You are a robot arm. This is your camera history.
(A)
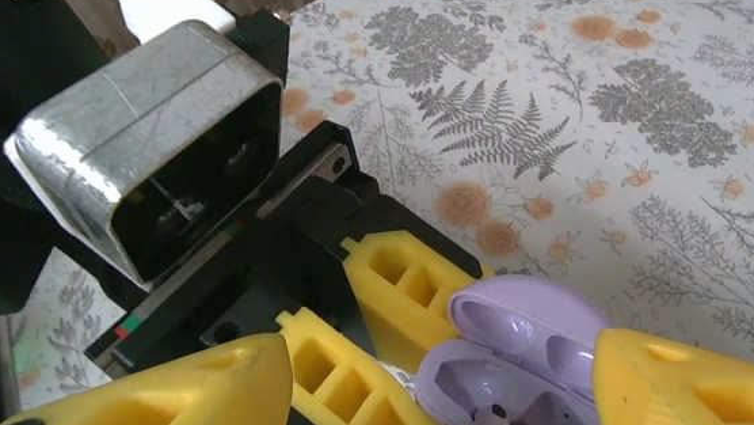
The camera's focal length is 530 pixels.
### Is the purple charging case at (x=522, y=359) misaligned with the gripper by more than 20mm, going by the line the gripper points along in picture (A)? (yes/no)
Yes.

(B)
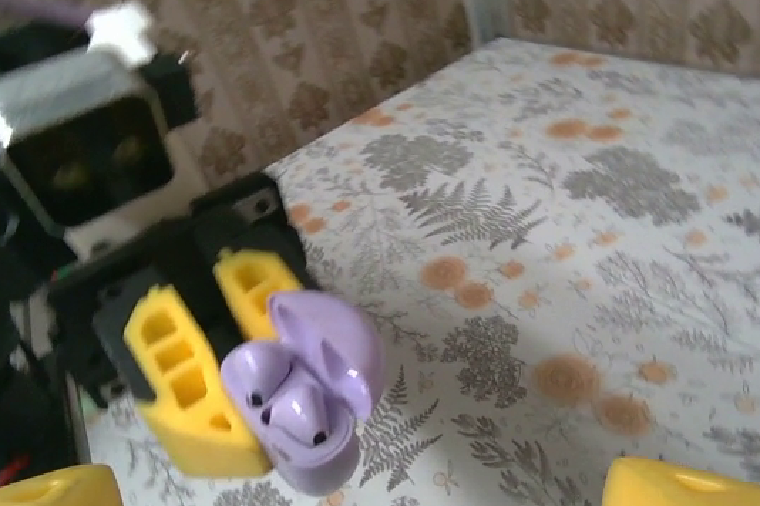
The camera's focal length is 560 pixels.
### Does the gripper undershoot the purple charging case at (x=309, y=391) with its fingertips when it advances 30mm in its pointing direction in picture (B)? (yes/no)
Yes.

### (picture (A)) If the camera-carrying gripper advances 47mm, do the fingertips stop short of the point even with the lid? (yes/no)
No.

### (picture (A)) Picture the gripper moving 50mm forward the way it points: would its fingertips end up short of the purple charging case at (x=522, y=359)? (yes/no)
No.

